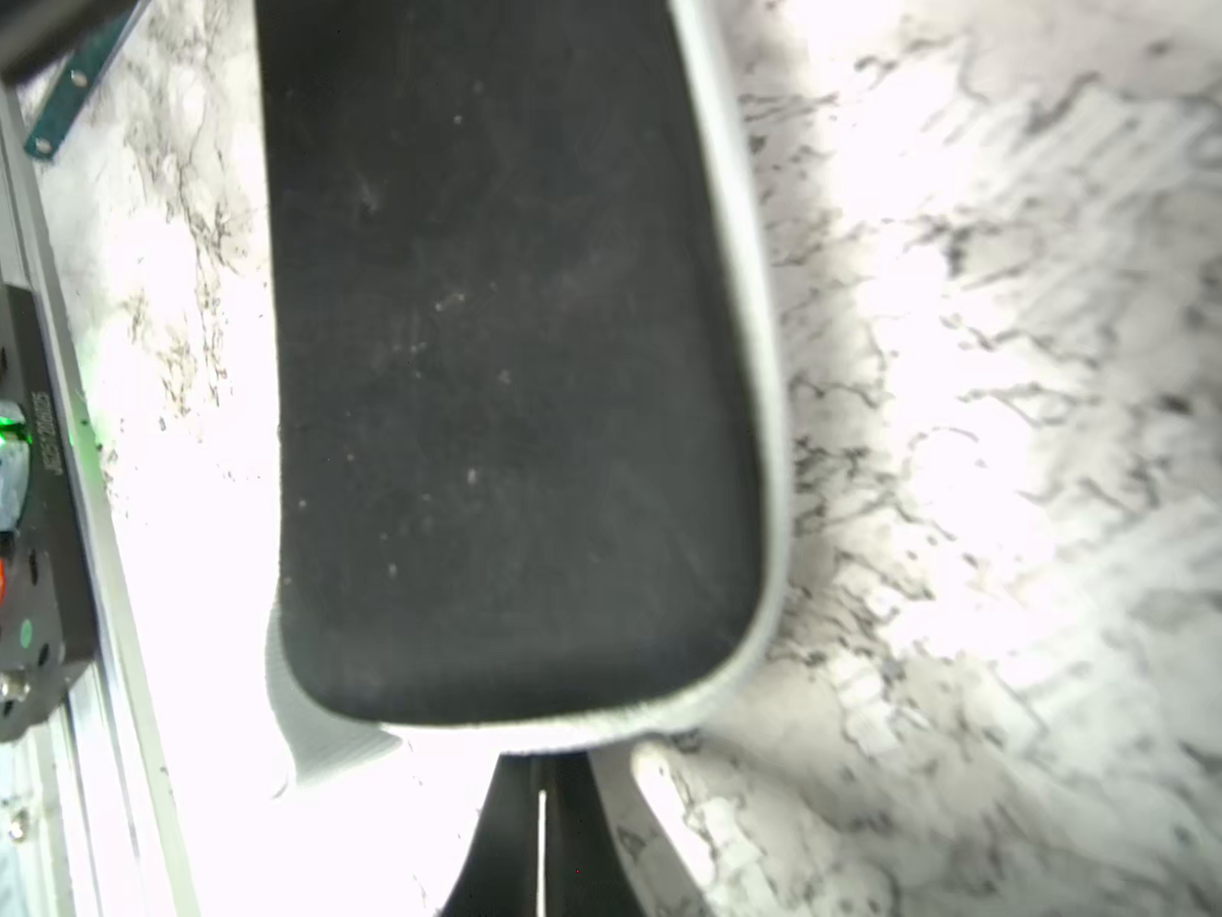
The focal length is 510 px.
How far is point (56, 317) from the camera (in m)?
0.240
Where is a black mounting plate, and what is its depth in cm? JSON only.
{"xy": [40, 647], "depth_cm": 19.1}
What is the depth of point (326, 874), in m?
0.124
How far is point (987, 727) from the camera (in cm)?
7.1
